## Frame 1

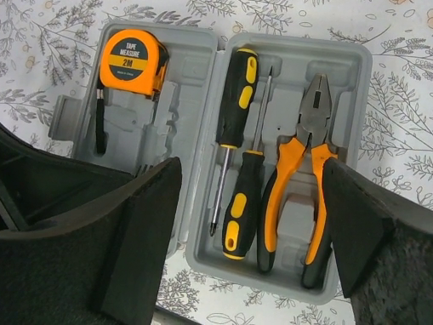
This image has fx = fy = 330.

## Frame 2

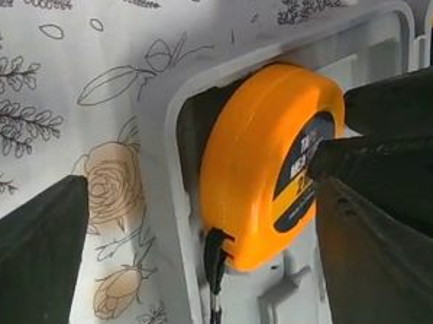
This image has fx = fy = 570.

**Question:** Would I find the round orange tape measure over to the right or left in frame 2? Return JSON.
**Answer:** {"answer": "right"}

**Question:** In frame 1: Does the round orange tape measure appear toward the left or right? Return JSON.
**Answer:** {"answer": "left"}

